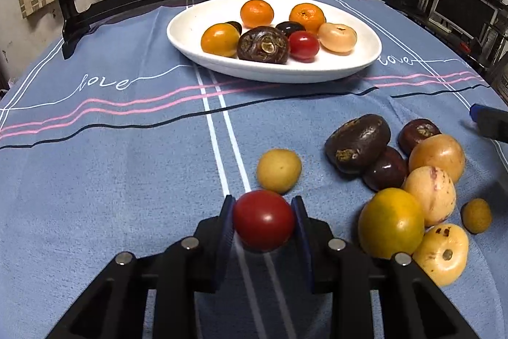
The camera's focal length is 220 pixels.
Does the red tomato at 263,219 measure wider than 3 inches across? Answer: No
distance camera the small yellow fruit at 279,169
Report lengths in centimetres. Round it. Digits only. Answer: 12
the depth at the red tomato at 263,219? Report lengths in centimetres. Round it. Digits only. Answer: 10
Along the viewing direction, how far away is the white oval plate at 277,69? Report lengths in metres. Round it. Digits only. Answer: 0.16
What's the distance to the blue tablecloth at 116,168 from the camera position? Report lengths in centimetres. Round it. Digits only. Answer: 13
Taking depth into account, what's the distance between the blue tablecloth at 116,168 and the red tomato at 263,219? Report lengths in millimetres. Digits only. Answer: 107
